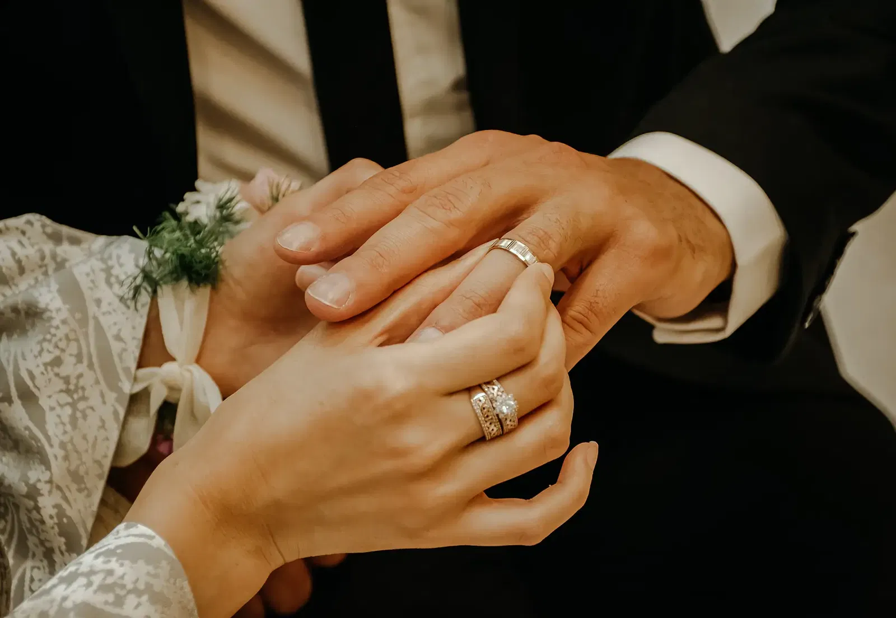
Need to know the nearer one: the stacked gold ring near x=495, y=410 or the white shirt cuff.
Answer:
the stacked gold ring
With the gripper opened to 3 cm, will the stacked gold ring near x=495, y=410 fit between the fingers? Reply YES or NO.
Answer:
YES
distance from camera to the white ribbon bow? [cm] Round it.
Answer:
~34 cm
What's the white shirt cuff's width? [cm] Round it.
Answer:
~8 cm
